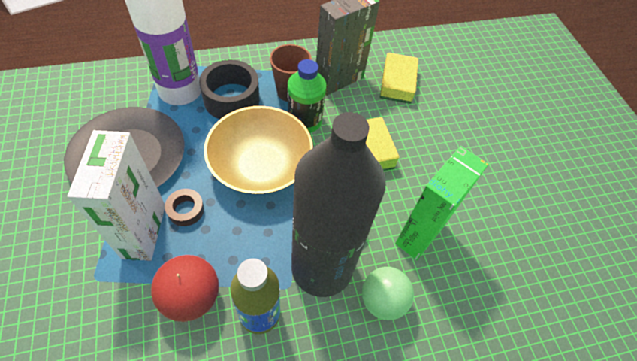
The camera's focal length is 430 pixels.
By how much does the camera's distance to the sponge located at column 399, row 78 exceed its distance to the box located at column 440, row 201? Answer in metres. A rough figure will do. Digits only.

0.28

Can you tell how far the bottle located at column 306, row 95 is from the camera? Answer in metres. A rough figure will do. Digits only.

0.65

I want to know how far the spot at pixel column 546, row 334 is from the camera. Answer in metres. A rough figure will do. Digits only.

0.57

